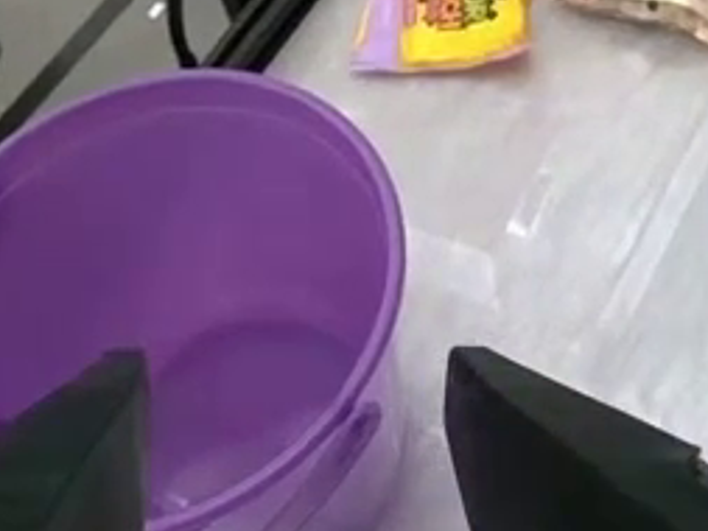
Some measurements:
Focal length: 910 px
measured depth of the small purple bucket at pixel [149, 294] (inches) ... 12.7
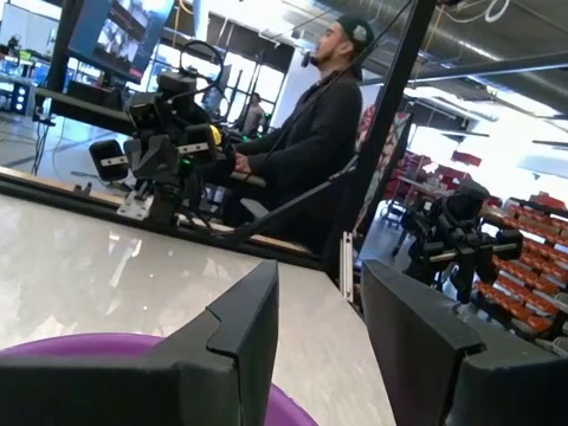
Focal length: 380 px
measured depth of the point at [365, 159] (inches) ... 30.4
